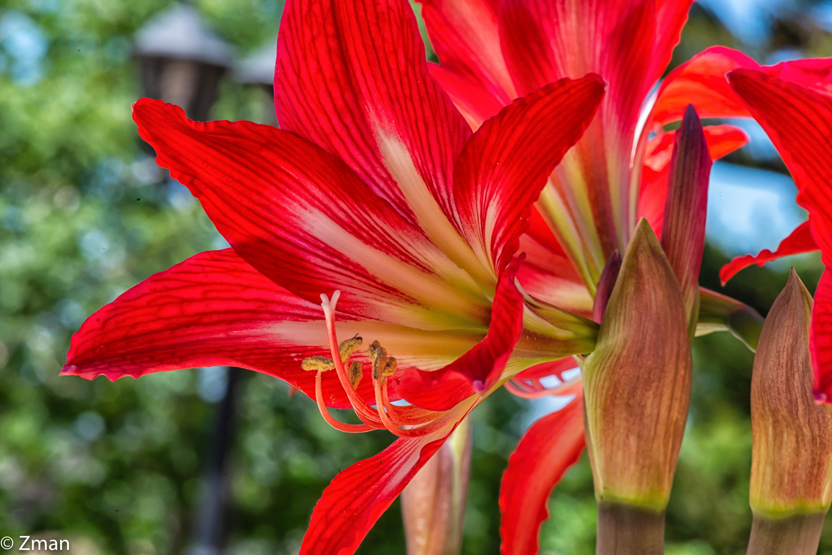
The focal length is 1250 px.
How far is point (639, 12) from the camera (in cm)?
30.8
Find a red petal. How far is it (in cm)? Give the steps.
Position in the image: (310, 221)
Endpoints: (133, 109), (483, 329)
Apparent size = √((483 − 133)² + (329 − 109)²) = 413 px
Actual size ≈ 10.4 cm
Depth = focal length × actual size / apparent size = 1250 × 10.4 / 413 = 31.5 cm
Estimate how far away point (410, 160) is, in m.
0.31
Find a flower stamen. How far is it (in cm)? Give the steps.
Position in the image: (379, 385)
Endpoints: (321, 295), (418, 435)
Apparent size = √((418 − 321)² + (435 − 295)²) = 170 px
Actual size ≈ 4.2 cm
Depth = focal length × actual size / apparent size = 1250 × 4.2 / 170 = 30.9 cm
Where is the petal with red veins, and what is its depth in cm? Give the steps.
Position in the image: (235, 329)
Endpoints: (85, 322), (474, 342)
Apparent size = √((474 − 85)² + (342 − 322)²) = 390 px
Actual size ≈ 9.9 cm
Depth = focal length × actual size / apparent size = 1250 × 9.9 / 390 = 31.7 cm
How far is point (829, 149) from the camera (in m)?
0.26
